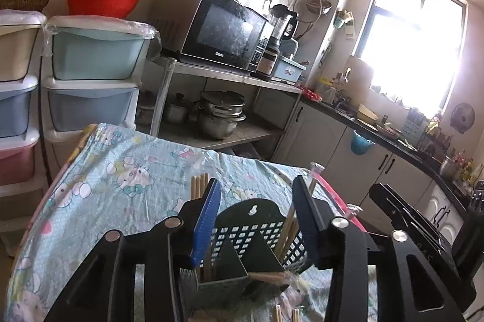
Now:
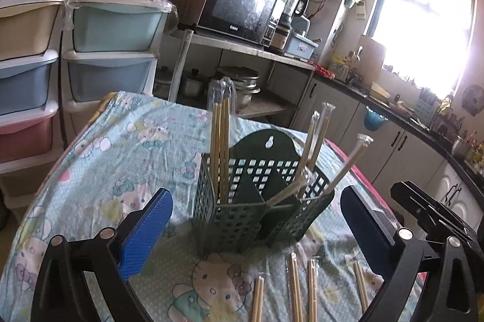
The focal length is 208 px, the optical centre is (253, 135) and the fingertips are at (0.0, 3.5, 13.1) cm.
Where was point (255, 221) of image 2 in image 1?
[239, 288]
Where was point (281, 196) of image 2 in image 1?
[264, 265]
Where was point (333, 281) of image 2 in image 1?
out of view
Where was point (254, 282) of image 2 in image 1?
out of view
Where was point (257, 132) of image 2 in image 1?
[241, 202]
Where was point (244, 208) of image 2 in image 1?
[227, 282]
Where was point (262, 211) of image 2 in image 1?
[245, 282]
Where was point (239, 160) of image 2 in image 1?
[221, 229]
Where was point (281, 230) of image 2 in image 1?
[265, 286]
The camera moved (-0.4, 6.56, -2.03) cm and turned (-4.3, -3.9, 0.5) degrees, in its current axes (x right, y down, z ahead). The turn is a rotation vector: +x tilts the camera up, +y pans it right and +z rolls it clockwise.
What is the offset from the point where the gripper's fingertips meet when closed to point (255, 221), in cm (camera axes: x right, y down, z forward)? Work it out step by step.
In image 1: (239, 288)
Lens distortion: too large to triangulate
Depth by eye: about 23.2 cm
Right of the camera: about 0.3 cm
Down from the camera: about 10.2 cm
From the fingertips = (right, down, depth) - fingertips = (0.3, 10.2, 23.2) - (0.0, 3.5, 13.1) = (0.3, 6.7, 10.1) cm
Between the fingers? no
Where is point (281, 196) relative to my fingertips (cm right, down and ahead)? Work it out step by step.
In image 1: (264, 265)
Lens distortion: too large to triangulate
Depth by eye: about 19.0 cm
Right of the camera: about 2.6 cm
Down from the camera: about 5.8 cm
From the fingertips = (right, down, depth) - fingertips = (2.6, 5.8, 19.0) - (0.0, 3.5, 13.1) = (2.6, 2.3, 5.9) cm
Between the fingers? no
